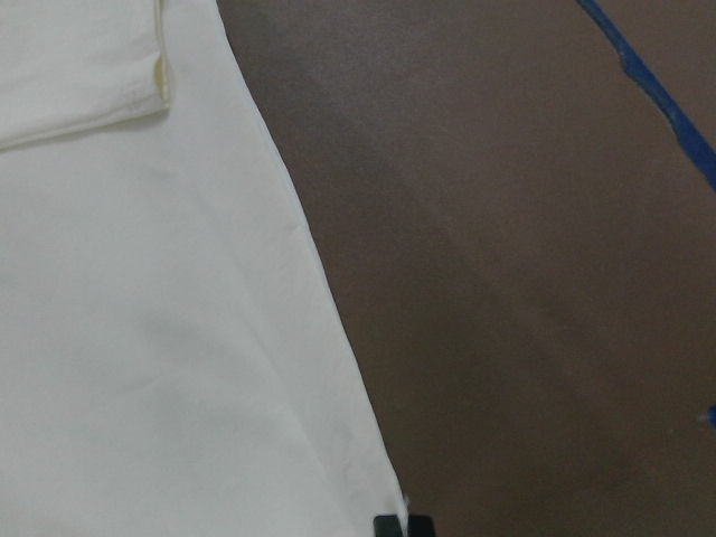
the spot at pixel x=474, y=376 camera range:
21.5 cm
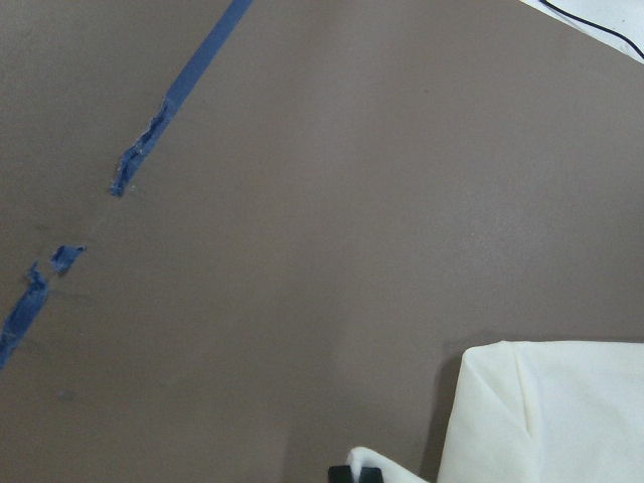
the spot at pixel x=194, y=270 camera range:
21.3 cm
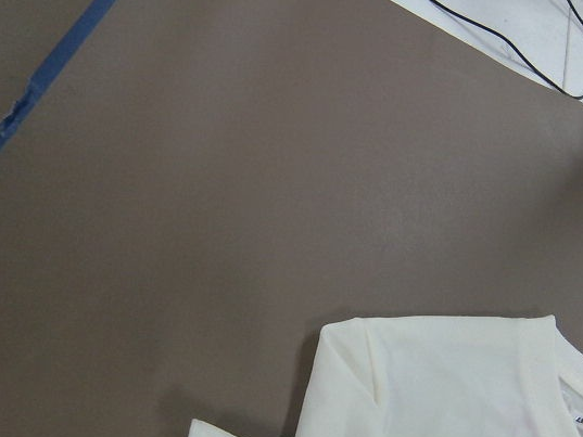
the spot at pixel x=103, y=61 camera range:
28.2 cm
